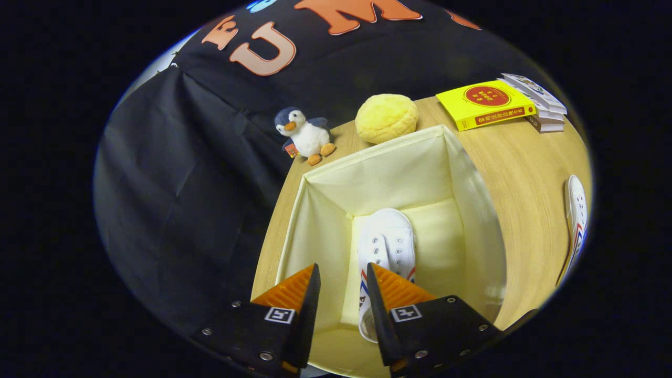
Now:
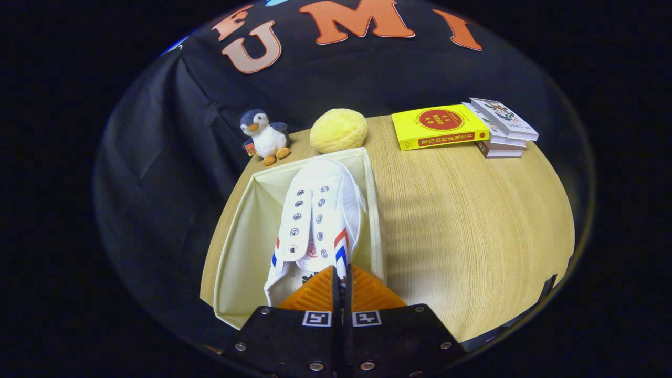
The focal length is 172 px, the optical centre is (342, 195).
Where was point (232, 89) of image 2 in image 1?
[255, 94]
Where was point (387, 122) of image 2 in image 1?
[432, 103]
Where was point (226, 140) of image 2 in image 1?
[263, 145]
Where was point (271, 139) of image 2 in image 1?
[313, 136]
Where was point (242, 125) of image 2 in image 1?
[278, 125]
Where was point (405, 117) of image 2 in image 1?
[451, 97]
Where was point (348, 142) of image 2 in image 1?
[401, 127]
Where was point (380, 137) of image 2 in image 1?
[432, 120]
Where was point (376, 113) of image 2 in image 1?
[417, 96]
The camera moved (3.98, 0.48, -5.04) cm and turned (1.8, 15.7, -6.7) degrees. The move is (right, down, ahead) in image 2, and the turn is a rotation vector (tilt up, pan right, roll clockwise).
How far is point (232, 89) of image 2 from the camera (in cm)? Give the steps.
In image 1: (255, 94)
Lens distortion: too large to triangulate
Estimated depth: about 54.9 cm
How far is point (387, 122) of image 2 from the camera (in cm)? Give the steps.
In image 1: (432, 103)
Lens distortion: too large to triangulate
Estimated depth: about 55.0 cm
